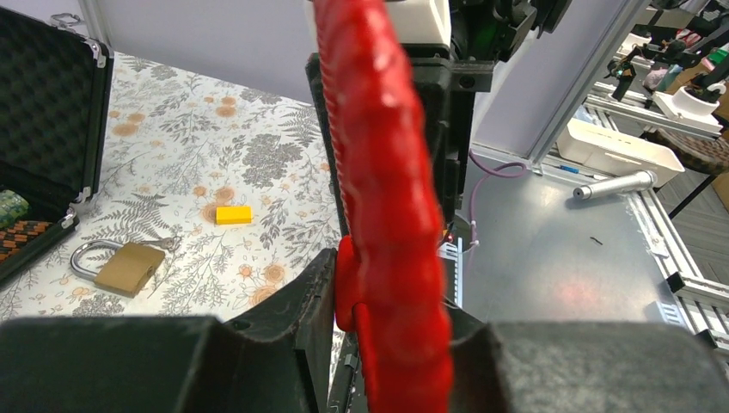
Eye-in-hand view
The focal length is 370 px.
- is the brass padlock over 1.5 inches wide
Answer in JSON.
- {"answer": true}
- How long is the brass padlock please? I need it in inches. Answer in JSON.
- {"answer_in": 4.2}
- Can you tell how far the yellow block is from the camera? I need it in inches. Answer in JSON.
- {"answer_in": 21.7}
